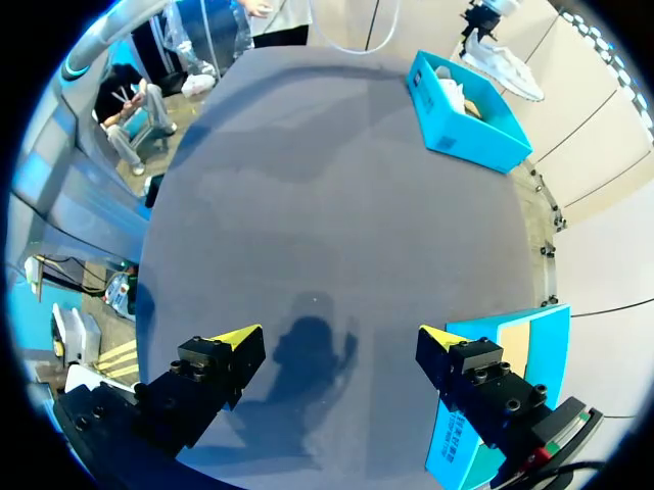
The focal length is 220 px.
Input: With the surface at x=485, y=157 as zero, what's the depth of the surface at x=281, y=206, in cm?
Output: -6.2 centimetres.
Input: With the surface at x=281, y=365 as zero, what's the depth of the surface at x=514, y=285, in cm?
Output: 8.9 centimetres.
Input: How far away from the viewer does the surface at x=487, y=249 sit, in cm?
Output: 41.5 centimetres.
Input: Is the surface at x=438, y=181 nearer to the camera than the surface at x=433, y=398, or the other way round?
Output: The surface at x=433, y=398.
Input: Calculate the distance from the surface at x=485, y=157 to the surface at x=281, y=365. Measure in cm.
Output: 67.3 centimetres.
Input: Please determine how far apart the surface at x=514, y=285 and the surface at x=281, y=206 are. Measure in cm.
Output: 56.5 centimetres.
